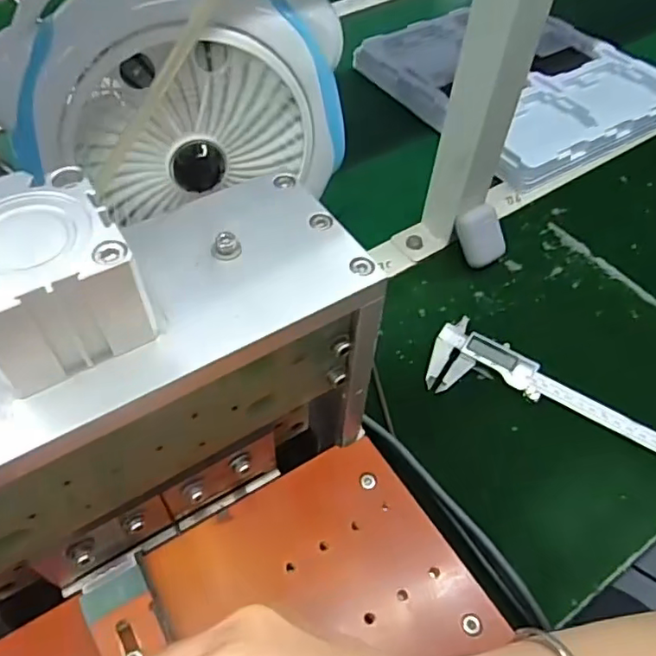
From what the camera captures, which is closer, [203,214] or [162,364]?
[162,364]

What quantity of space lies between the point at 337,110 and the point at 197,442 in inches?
12.57

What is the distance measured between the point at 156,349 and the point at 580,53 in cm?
76.8

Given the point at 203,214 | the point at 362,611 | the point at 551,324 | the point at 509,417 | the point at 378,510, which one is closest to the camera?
the point at 203,214

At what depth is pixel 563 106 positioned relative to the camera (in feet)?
2.238

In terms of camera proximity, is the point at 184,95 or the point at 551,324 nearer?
the point at 184,95

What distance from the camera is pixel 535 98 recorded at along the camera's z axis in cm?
69.0

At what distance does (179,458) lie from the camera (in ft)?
0.792

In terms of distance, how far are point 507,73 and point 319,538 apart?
14.14 inches

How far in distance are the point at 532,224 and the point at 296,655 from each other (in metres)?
0.512

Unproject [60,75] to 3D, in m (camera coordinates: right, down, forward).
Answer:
(-0.175, -0.165, 0.371)

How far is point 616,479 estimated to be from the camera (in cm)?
44.3

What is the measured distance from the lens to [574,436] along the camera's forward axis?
0.457 metres

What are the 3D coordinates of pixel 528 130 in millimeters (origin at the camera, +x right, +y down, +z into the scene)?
(218, -215, 642)

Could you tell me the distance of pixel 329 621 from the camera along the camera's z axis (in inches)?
10.77

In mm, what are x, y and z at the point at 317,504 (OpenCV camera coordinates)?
(-6, 95, 306)

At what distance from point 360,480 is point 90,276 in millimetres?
198

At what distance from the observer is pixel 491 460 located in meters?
0.446

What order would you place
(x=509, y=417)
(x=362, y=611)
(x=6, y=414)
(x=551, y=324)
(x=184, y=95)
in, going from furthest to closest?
(x=551, y=324) > (x=509, y=417) > (x=184, y=95) > (x=362, y=611) > (x=6, y=414)

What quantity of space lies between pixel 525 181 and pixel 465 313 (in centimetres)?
18.7

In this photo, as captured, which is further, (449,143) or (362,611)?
(449,143)

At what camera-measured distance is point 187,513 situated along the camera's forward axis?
0.292 meters

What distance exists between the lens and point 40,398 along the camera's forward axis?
0.187 metres
